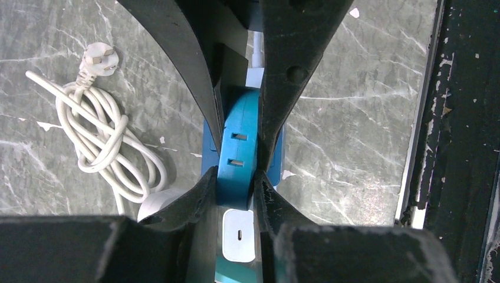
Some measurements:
Does the plug at pixel 99,60 lie left or right of the jaws? Answer: left
How far must you still advance to be level with the plug at pixel 99,60? Answer: 15 cm
